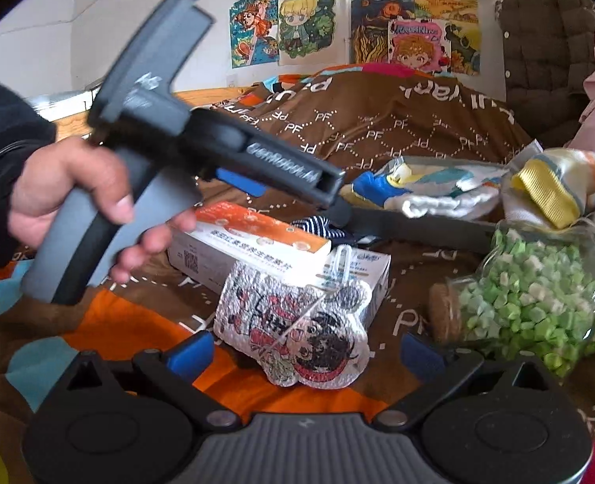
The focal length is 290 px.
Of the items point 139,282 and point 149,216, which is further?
point 139,282

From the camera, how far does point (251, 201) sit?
16.20 inches

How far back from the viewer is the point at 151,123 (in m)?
0.120

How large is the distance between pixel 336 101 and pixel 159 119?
62.9 cm

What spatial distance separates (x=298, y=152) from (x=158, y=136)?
0.071 metres

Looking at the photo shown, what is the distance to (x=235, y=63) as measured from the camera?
122.2 centimetres

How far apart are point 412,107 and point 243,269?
0.609m

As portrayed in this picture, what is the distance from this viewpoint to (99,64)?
4.686ft

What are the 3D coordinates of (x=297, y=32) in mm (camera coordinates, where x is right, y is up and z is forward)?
(-11, 930, 1054)

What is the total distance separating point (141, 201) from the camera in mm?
152

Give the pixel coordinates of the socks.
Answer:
[319,226]

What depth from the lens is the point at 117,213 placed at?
13.5 cm

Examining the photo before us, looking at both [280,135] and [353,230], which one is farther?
[280,135]

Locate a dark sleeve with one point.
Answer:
(12,147)

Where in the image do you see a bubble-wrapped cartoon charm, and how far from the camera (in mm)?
[304,336], 158 mm

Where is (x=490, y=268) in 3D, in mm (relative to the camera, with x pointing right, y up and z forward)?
(145, -18, 185)

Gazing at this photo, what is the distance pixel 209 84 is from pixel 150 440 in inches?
63.30

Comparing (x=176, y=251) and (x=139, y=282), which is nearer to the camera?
(x=139, y=282)

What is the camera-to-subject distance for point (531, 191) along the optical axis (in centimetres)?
20.3

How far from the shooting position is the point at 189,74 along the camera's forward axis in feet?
4.375
